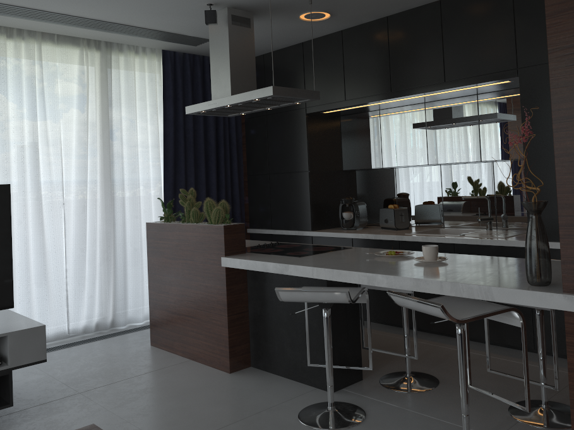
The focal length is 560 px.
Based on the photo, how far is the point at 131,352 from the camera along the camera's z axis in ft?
14.2

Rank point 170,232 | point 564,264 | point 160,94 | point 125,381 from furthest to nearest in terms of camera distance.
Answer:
point 160,94, point 170,232, point 125,381, point 564,264

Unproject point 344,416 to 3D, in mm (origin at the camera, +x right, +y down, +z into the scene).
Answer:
(294, 1023, 2947)

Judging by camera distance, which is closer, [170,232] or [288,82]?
[170,232]

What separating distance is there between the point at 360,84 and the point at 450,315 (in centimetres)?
285

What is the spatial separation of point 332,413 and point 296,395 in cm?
40

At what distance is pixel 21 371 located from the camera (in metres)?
4.04

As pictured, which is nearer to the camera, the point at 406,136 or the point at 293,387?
the point at 293,387

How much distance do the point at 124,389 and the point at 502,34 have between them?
340 centimetres

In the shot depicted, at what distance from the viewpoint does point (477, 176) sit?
15.4 feet

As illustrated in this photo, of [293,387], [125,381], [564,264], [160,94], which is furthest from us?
[160,94]

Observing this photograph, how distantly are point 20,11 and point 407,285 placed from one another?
3.33 m

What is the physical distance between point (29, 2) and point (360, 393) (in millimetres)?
3346

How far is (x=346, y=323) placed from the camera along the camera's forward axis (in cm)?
339

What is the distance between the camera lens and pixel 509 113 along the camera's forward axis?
13.9 ft

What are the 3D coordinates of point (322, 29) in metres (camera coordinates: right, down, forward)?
(0.31, -1.62, 4.74)

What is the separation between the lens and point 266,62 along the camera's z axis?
5.55 m

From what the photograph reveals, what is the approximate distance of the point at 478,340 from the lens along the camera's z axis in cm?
412

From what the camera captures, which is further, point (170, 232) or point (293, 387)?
point (170, 232)

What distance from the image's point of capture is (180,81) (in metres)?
5.37

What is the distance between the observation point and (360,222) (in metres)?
5.16

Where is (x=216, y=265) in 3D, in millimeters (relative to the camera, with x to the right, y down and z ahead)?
(-471, 331, 3776)

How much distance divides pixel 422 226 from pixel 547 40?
125 inches
